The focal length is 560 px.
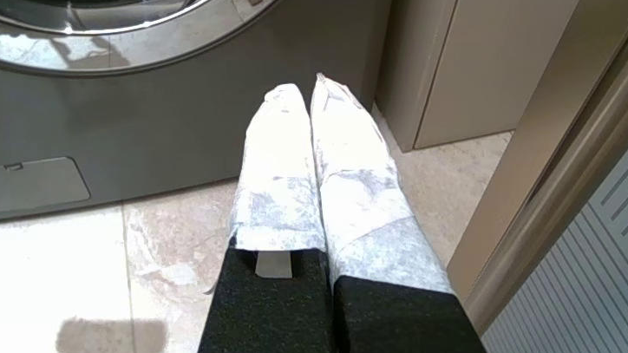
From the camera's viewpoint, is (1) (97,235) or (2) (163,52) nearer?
(2) (163,52)

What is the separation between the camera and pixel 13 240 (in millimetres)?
829

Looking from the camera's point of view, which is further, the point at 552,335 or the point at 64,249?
the point at 64,249

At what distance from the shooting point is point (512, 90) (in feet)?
2.904

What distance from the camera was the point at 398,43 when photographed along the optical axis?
2.717ft

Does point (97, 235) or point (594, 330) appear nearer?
point (594, 330)

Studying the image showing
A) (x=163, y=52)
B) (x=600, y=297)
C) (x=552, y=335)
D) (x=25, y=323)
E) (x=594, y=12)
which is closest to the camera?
(x=594, y=12)

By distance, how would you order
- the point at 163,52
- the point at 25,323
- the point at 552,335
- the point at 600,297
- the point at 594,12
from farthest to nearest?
the point at 25,323 > the point at 163,52 > the point at 552,335 > the point at 600,297 > the point at 594,12

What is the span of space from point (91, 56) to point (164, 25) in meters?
0.092

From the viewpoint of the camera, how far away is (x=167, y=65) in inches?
25.82

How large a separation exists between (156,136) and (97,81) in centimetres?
13.1

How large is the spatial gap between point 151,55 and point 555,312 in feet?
1.583

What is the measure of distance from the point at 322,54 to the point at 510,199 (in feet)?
1.160

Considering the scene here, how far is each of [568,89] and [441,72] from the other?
446mm

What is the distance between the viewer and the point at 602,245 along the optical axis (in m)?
0.416

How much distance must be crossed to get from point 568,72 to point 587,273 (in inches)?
6.46

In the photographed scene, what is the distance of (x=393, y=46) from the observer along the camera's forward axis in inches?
33.11

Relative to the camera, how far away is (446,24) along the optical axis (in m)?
0.727

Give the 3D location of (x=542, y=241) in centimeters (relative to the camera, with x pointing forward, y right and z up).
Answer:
(47.9, 18.5, -5.2)

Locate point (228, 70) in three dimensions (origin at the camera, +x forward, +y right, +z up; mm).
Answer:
(701, -111, 136)

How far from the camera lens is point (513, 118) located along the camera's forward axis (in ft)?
3.129

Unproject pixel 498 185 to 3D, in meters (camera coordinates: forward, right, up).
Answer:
(0.477, 0.150, -0.006)

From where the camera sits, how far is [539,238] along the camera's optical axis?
476 millimetres
